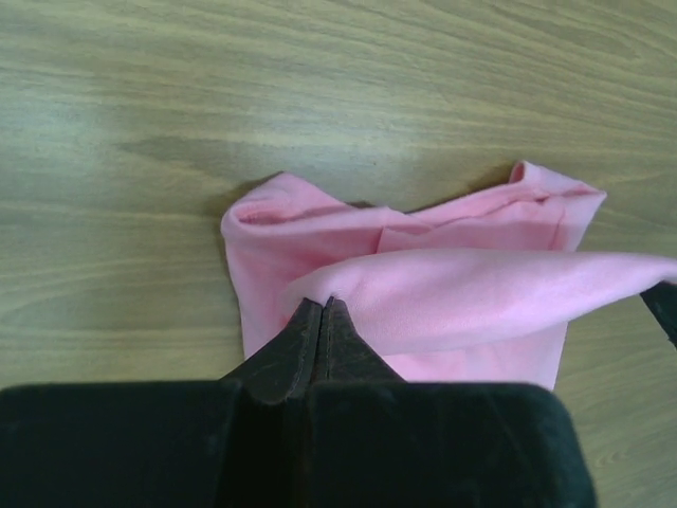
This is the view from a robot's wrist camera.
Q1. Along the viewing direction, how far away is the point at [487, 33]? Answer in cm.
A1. 22.7 cm

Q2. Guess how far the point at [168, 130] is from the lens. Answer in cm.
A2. 17.8 cm

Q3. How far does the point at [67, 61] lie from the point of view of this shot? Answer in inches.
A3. 6.2 in

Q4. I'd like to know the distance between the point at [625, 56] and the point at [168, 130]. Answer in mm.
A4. 295 mm

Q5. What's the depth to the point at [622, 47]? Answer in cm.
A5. 27.2 cm

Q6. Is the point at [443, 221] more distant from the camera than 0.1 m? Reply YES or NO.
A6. YES

